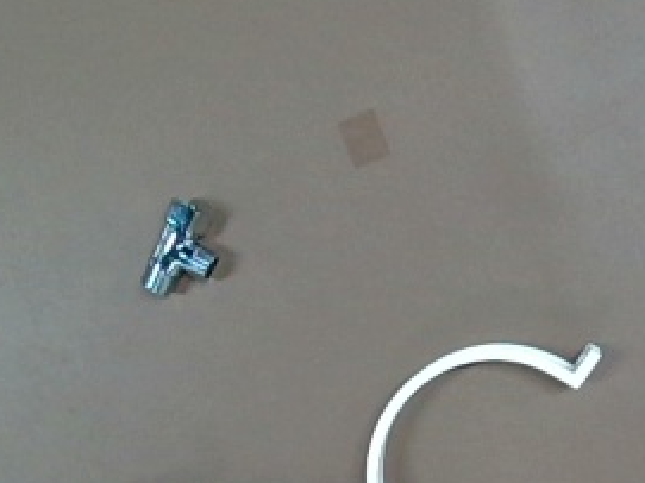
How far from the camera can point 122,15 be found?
609mm

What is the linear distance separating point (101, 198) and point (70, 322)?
3.15 inches

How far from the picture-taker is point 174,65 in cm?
60.2

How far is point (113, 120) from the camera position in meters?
0.61

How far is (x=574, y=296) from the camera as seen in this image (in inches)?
21.71

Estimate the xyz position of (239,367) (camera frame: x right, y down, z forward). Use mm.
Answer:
(-51, 80, 588)

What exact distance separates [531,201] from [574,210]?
0.088 feet

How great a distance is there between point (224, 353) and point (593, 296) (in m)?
0.23

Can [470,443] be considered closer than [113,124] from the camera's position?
Yes

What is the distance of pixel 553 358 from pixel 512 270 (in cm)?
6.0

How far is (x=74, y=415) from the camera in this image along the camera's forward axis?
23.86 inches

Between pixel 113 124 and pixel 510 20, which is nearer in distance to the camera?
pixel 510 20

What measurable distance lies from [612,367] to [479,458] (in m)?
0.10

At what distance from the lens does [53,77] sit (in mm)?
615

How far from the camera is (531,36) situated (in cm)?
56.3

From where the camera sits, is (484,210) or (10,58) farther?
(10,58)

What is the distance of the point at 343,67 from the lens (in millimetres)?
583

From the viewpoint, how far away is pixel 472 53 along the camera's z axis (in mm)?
569

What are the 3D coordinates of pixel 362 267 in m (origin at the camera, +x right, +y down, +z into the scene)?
(0.026, 0.017, 0.576)

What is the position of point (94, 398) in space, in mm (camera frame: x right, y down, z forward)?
(-143, 101, 604)

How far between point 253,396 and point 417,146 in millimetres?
185
